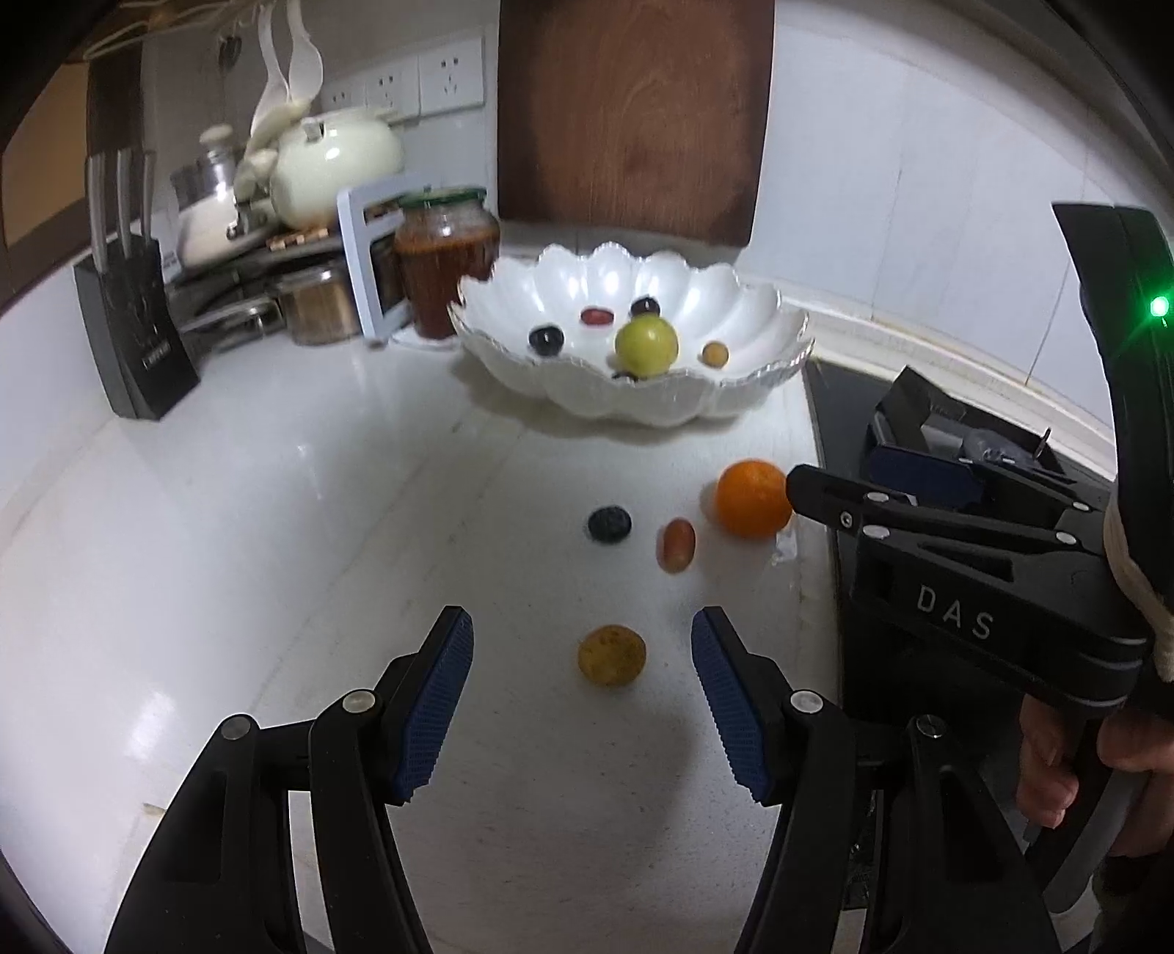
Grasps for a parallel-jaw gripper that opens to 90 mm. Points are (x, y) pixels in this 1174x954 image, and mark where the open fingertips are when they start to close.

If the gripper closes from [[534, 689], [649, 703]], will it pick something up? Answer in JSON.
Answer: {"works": false, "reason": "slips"}

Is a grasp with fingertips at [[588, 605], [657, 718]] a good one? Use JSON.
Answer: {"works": true}

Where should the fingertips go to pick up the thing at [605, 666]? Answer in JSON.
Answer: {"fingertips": [[554, 657], [664, 672]]}

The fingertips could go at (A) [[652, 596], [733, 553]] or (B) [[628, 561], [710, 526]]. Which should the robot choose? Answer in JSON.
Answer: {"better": "B", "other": "slips"}

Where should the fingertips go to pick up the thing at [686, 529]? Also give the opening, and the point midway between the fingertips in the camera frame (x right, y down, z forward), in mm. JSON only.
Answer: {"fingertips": [[641, 547], [712, 550]], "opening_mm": 38, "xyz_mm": [50, 27, 232]}

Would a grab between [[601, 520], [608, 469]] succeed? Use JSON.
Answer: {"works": false, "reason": "finger_hits_object"}

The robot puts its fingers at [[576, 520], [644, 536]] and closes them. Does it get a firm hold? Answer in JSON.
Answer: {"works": true}

